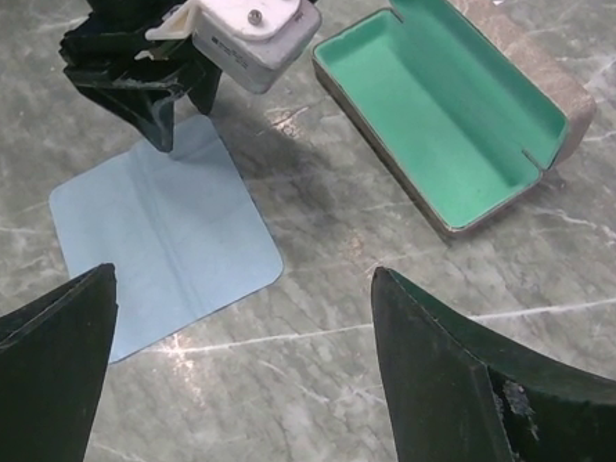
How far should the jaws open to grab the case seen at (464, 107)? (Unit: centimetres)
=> about 10.5 centimetres
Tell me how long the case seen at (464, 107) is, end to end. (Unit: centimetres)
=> about 15.9 centimetres
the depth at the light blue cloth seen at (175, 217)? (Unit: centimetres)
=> about 37.1 centimetres
